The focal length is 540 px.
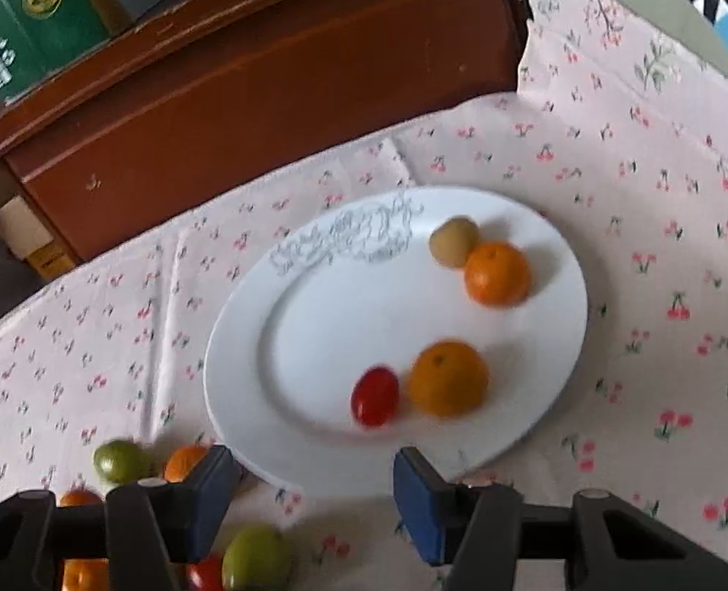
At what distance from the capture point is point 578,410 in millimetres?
217

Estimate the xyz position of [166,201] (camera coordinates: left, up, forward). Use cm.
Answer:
(16.6, 8.2, 43.6)

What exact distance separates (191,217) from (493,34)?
0.288m

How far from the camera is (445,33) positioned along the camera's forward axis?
37.9cm

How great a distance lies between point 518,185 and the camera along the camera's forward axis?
0.335 metres

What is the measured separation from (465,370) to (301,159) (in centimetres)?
27.6

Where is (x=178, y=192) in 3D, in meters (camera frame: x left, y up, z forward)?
(0.154, 0.088, 0.431)

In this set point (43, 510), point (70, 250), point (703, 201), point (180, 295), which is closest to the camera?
point (43, 510)

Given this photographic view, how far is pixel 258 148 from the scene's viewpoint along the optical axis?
0.421 m

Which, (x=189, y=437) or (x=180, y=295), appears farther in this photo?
(x=180, y=295)

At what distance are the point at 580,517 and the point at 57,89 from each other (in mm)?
411

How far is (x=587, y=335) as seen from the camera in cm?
24.3

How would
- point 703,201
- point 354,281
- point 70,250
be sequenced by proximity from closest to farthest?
point 703,201
point 354,281
point 70,250

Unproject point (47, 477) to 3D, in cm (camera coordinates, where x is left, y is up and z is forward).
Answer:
(20.1, -11.5, 28.9)

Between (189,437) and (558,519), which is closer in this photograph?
(558,519)

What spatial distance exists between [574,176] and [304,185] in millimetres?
202

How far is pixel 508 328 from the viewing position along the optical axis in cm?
25.3

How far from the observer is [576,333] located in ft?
0.752

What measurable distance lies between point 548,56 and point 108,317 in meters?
0.389

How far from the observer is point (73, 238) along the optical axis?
44.0cm

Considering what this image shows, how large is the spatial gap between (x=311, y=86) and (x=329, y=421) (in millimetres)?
261

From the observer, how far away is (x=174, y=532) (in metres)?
0.086

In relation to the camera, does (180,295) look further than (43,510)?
Yes
